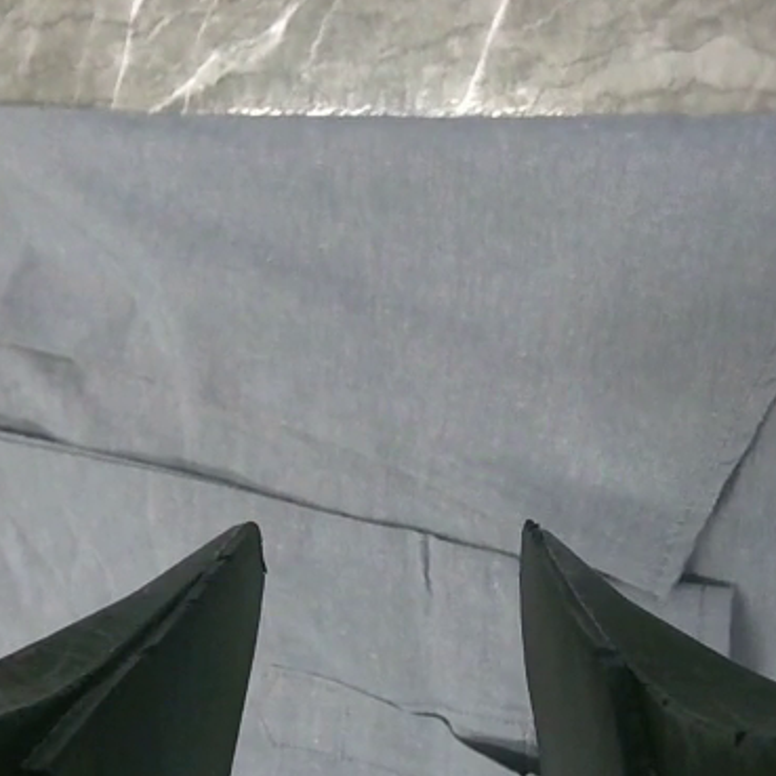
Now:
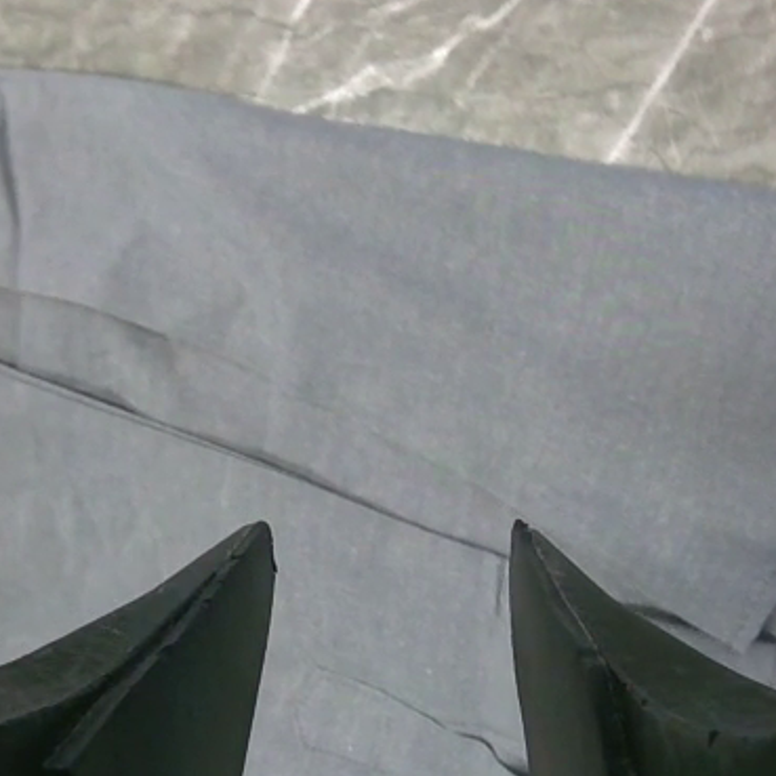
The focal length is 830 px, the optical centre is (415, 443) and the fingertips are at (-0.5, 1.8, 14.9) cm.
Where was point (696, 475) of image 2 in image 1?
[598, 423]
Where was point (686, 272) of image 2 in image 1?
[551, 216]
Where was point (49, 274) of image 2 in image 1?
out of view
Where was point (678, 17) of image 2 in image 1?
out of view
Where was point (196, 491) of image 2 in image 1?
[125, 509]
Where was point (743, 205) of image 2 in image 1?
[595, 137]
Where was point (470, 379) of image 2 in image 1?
[361, 359]
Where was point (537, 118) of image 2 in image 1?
[383, 79]
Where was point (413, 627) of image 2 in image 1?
[350, 615]
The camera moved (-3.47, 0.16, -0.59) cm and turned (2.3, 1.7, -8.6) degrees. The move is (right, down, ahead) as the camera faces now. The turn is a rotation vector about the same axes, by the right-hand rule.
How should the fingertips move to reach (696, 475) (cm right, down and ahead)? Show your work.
Match in image 1: (598, 423)
Lens distortion: small
Without the rotation = (598, 423) rotated by (-2.3, -1.7, 8.6) degrees = (571, 482)
Parallax in x = 571 − 696 = -125 px
Pixels from centre = 571 − 415 = 156 px
Depth = (focal length × move right − pixels from centre × move ahead) ÷ parallax = (830 × (-3.47) − 156 × (-0.59)) ÷ (-125) = (-2880.1 − (-92.04)) ÷ (-125) = -2788.06 ÷ (-125) = 22.3 cm
Right of the camera = (x − centre x) × depth ÷ focal length = (696 − 415) × 22.3 ÷ 830 = 7.5 cm
Down from the camera = (y − centre y) × depth ÷ focal length = (475 − 443) × 22.3 ÷ 830 = 0.9 cm
Offset = (right, down, depth) − fingertips = (7.5, 0.9, 22.3) − (-0.5, 1.8, 14.9) = (8.0, -0.9, 7.4) cm
Would closing now pinch that exact spot? no
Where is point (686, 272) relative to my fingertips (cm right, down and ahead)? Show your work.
Match in image 1: (551, 216)
Lens distortion: small
Without the rotation = (551, 216) rotated by (-2.3, -1.7, 8.6) degrees = (554, 273)
Parallax in x = 554 − 686 = -132 px
Pixels from centre = 554 − 415 = 139 px
Depth = (focal length × move right − pixels from centre × move ahead) ÷ parallax = (830 × (-3.47) − 139 × (-0.59)) ÷ (-132) = (-2880.1 − (-82.01)) ÷ (-132) = -2798.09 ÷ (-132) = 21.2 cm
Right of the camera = (x − centre x) × depth ÷ focal length = (686 − 415) × 21.2 ÷ 830 = 6.9 cm
Down from the camera = (y − centre y) × depth ÷ focal length = (272 − 443) × 21.2 ÷ 830 = -4.4 cm
Offset = (right, down, depth) − fingertips = (6.9, -4.4, 21.2) − (-0.5, 1.8, 14.9) = (7.4, -6.2, 6.3) cm
Would closing now pinch that exact spot? no
